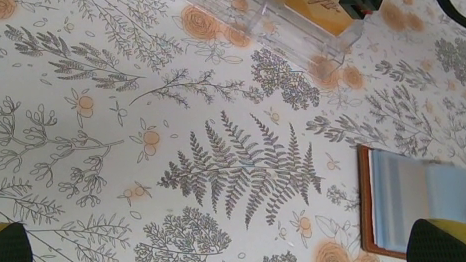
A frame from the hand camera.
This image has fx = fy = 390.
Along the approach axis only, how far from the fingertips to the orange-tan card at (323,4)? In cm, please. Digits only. 32.0
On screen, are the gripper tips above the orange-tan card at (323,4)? no
